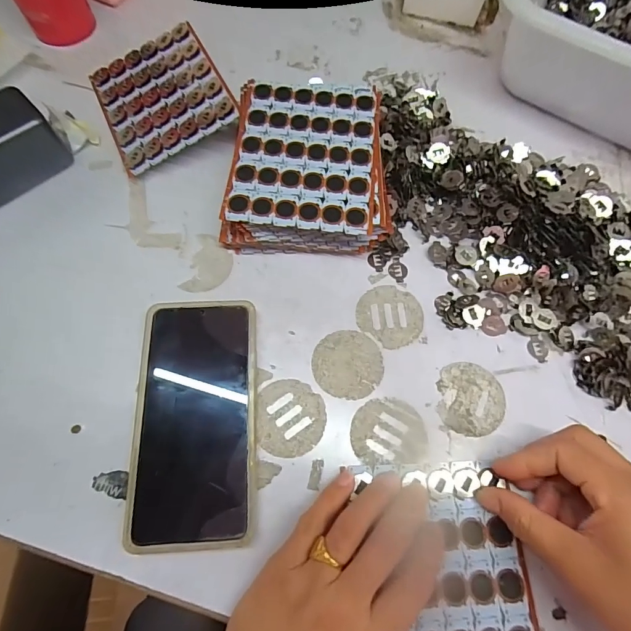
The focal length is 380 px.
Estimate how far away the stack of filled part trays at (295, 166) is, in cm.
33.6
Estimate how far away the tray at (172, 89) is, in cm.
36.4
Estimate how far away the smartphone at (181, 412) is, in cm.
27.1
